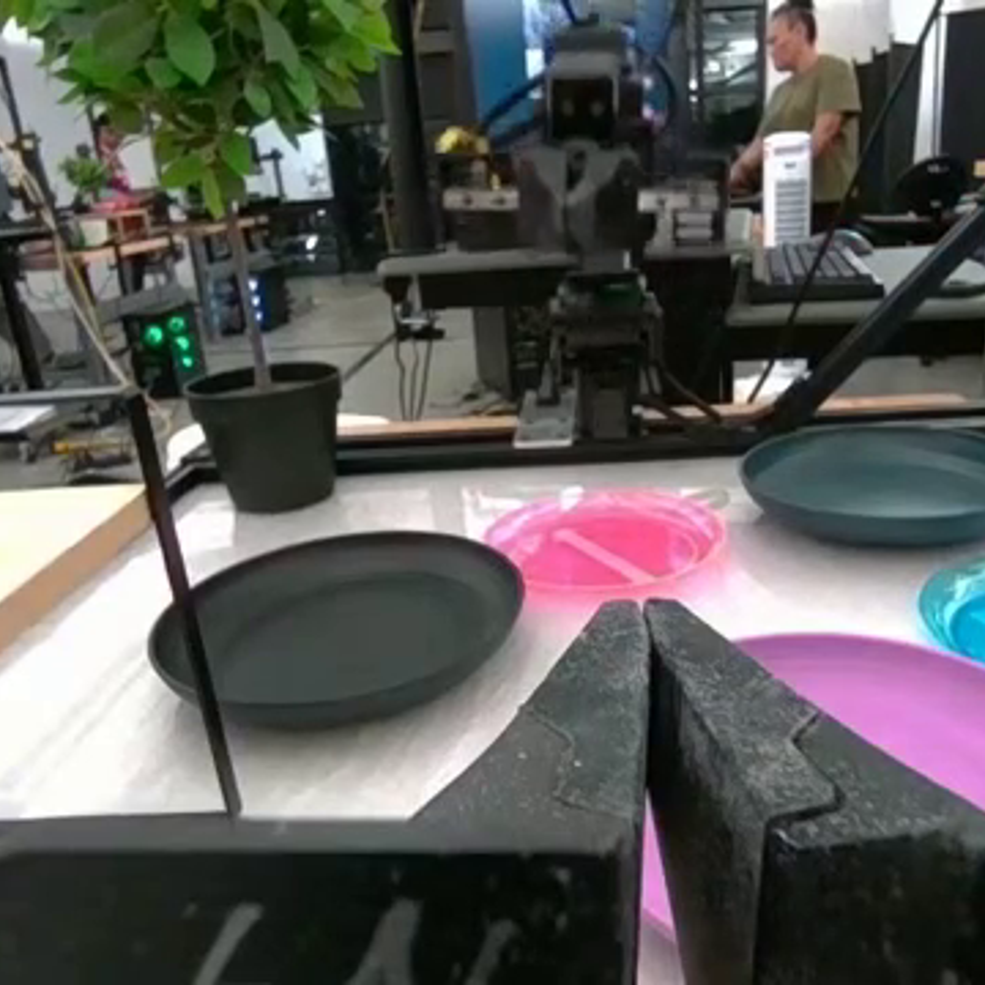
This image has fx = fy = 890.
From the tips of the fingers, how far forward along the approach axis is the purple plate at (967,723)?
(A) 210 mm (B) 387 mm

A

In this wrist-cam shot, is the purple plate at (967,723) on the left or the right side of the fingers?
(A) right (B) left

A

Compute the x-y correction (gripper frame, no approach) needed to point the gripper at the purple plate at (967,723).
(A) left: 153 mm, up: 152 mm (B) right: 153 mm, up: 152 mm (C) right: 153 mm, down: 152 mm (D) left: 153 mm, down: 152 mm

C

